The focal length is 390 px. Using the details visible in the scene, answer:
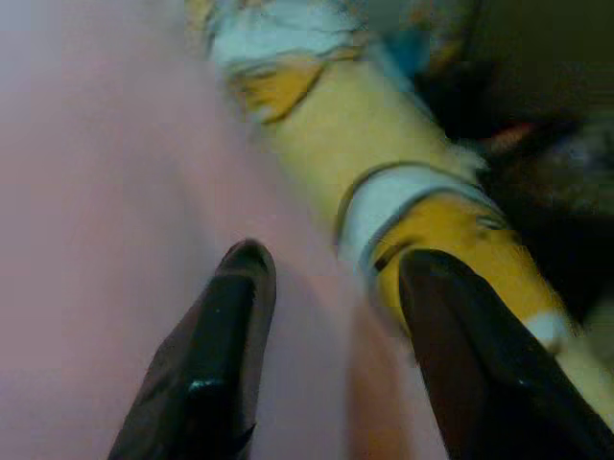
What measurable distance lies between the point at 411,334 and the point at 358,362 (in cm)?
2.1

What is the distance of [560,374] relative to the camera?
6.1 cm

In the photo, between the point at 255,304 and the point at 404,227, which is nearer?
the point at 255,304

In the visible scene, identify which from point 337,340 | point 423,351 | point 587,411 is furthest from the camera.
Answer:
point 337,340

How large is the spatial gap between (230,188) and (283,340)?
0.056m

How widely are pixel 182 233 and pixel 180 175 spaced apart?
0.025 meters

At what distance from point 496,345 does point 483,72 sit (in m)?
0.985

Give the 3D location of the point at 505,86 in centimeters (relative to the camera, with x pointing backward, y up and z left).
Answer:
(-89.7, 32.6, -47.0)

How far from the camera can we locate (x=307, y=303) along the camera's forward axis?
11.5cm

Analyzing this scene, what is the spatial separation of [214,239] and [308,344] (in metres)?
0.042

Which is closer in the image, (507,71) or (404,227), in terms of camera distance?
(404,227)

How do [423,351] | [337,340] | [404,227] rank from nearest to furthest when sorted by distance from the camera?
[423,351], [337,340], [404,227]

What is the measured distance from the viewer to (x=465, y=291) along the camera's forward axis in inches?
2.96

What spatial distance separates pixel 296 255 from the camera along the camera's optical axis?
0.416 ft

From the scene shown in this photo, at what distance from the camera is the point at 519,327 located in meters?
0.068

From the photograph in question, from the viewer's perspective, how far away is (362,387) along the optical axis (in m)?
0.106

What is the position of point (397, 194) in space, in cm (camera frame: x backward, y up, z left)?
(-15.2, 1.3, -3.7)

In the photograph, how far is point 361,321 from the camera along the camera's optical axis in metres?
0.111

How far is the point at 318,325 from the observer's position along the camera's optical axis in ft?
0.366

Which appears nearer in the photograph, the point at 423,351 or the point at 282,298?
the point at 423,351

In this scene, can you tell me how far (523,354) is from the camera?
62mm

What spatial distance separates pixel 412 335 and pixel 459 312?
0.078ft

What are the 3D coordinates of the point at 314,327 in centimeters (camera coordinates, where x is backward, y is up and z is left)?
(-11.1, -2.9, -0.3)
